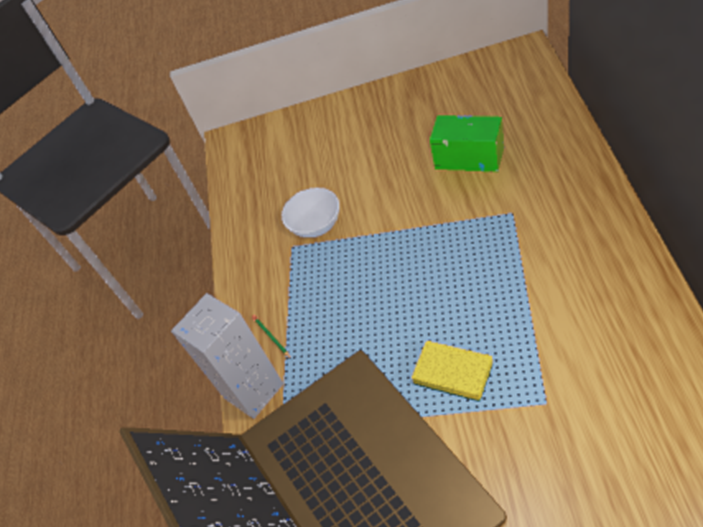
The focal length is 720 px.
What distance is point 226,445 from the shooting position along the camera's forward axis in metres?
1.05

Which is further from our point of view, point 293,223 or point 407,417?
point 293,223

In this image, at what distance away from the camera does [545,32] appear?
1.57m

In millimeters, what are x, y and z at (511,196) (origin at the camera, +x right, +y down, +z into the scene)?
(284, -118, 1296)

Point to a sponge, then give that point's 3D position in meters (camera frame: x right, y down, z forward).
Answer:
[453,371], at (0.154, 0.162, 1.077)

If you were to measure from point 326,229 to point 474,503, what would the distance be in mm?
562

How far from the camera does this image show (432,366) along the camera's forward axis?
109.0 cm

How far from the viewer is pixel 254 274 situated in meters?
1.32

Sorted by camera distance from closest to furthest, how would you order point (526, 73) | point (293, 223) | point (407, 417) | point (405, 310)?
point (407, 417) → point (405, 310) → point (293, 223) → point (526, 73)

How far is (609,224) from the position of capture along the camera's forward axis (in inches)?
47.67

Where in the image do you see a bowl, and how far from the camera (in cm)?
(311, 213), 137.7 cm

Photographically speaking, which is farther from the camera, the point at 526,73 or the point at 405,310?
the point at 526,73

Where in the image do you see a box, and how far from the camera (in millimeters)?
[228,354], 1016 millimeters

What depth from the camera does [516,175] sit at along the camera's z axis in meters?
1.32

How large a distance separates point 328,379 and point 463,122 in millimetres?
536

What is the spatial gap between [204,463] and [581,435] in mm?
529

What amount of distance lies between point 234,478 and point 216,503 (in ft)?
0.24

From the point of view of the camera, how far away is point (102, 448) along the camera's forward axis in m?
2.08

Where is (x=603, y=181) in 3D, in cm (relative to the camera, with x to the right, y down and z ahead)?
(43.8, -14.1, 127.0)

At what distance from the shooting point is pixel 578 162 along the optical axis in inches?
51.60
